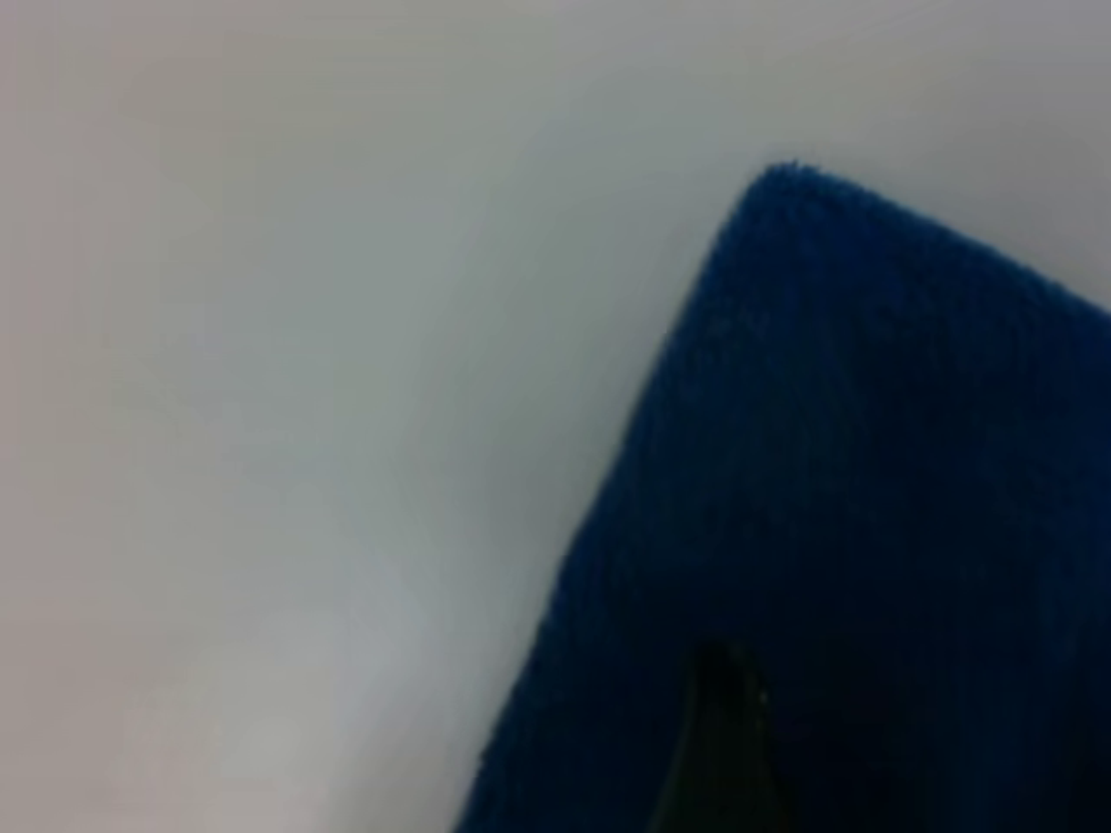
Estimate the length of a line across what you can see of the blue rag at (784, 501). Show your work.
Physical span ≈ 8.6 cm
Endpoints: (784, 165), (784, 787)
Span in the image = 787 - 165 = 622 px
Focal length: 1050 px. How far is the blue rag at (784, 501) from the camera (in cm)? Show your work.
Depth = focal length × physical span / span in the image = 1050 × 8.6 / 622 = 14.5 cm
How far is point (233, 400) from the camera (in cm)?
14.0
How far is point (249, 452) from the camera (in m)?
0.139
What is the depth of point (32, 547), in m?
0.135
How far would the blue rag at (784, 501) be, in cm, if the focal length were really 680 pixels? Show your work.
Depth = focal length × physical span / span in the image = 680 × 8.6 / 622 = 9.4 cm
